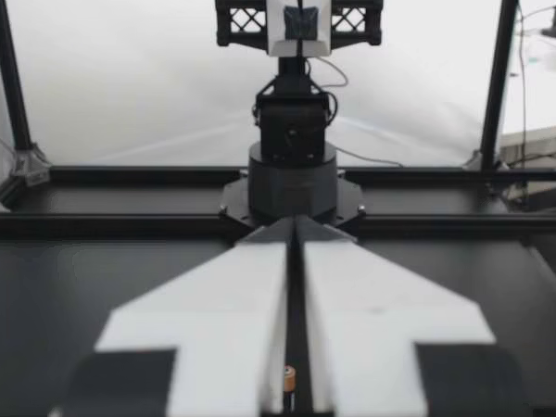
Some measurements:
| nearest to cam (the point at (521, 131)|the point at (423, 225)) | the point at (423, 225) |
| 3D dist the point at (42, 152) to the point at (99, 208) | 0.20 meters |
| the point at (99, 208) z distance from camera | 0.84 meters |
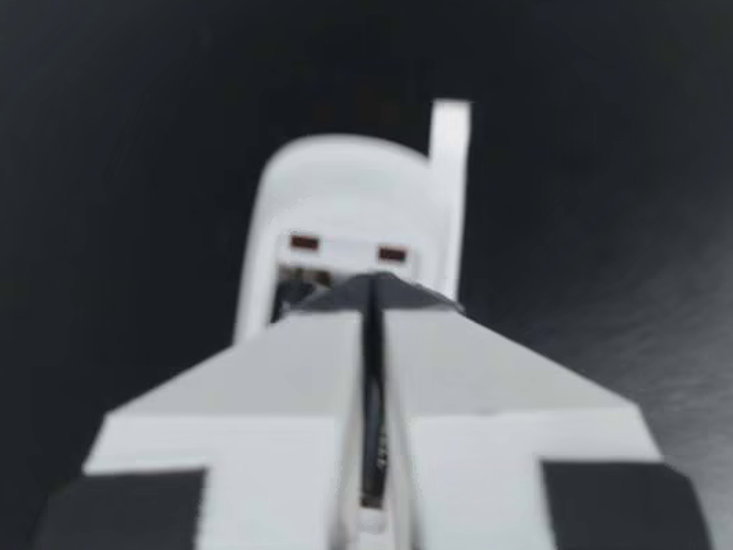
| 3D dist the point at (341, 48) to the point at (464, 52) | 0.03 meters |
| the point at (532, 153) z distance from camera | 0.22 meters |
